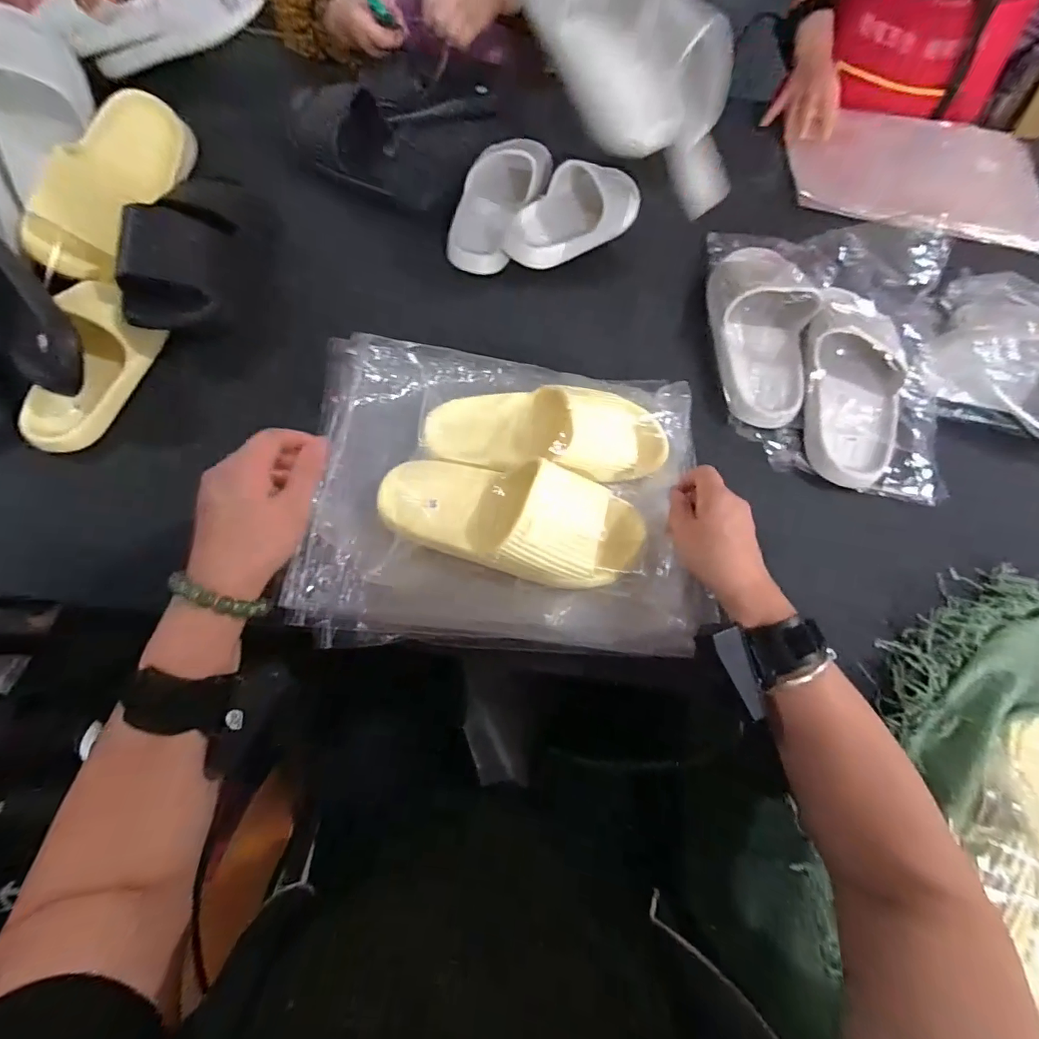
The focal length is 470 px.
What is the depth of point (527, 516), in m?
0.42
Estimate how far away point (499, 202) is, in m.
0.60
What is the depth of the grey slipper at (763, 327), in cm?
56.9
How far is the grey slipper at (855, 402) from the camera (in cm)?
53.3
